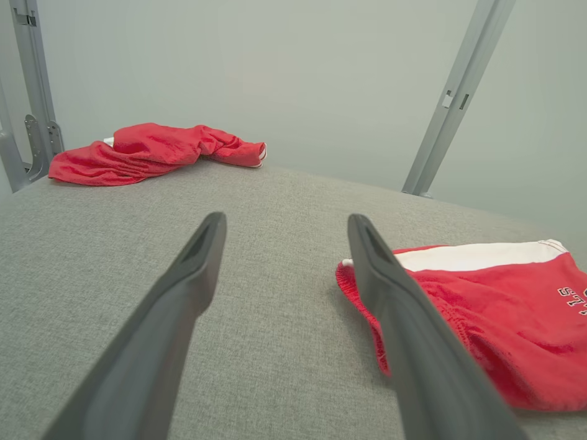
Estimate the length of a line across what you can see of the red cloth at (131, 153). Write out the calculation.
True span ≈ 26.0 cm
Endpoints: (50, 165), (241, 139)
Span in pixels = √((241 − 50)² + (165 − 139)²) = 193 px
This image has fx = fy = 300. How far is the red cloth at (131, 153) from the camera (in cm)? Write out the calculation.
Depth = focal length × true span ÷ span in pixels = 300 × 26.0 ÷ 193 = 40.4 cm
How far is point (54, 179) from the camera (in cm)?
35.9
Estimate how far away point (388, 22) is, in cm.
62.0
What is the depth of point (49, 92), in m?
0.782
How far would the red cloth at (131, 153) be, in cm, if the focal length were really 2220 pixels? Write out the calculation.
Depth = focal length × true span ÷ span in pixels = 2220 × 26.0 ÷ 193 = 299.1 cm
